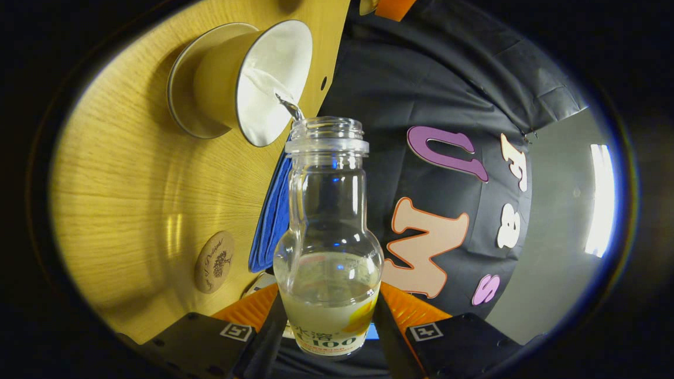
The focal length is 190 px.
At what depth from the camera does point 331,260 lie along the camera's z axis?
0.252 feet

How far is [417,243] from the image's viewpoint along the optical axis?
1.760ft

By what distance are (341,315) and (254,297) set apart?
0.195 ft

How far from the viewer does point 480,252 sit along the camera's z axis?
541mm

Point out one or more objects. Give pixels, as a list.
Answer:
- water bottle [327,259]
- round coaster [214,261]

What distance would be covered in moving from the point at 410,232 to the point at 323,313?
1.771 ft

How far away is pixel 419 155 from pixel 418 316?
23.93 inches

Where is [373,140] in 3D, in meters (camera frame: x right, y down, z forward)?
(0.125, -0.187, 0.603)

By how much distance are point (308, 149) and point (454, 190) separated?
66.6 cm

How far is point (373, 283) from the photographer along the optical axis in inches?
3.16

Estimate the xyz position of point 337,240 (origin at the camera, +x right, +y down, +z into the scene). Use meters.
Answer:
(0.000, 0.026, 0.080)

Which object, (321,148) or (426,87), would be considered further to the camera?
(426,87)

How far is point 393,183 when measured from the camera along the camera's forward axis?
0.575 metres

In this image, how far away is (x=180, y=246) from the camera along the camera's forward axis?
11.3 centimetres

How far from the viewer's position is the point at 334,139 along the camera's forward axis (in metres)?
0.076

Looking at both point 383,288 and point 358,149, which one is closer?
point 358,149

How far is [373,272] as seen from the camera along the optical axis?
0.267 ft

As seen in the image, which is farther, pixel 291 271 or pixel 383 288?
pixel 383 288
